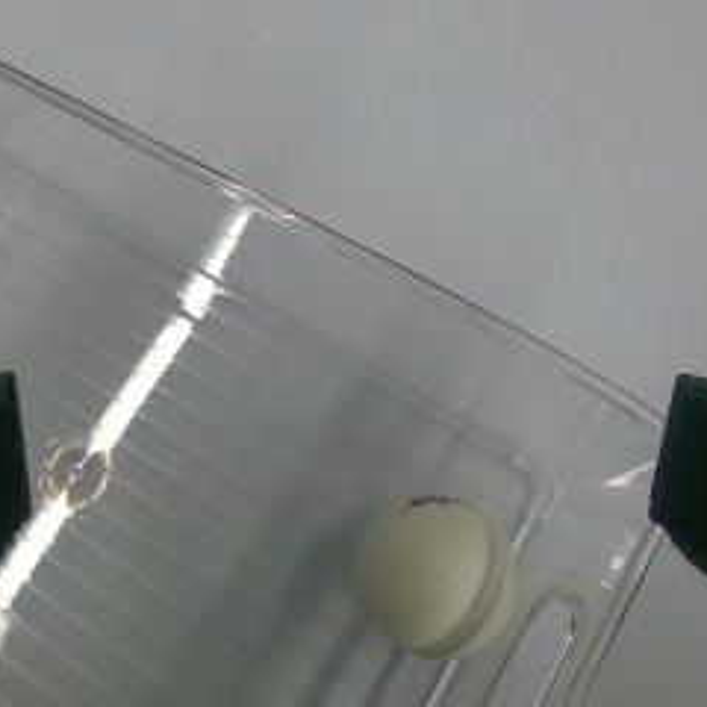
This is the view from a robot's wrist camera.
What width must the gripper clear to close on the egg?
That'd be about 3.7 cm.
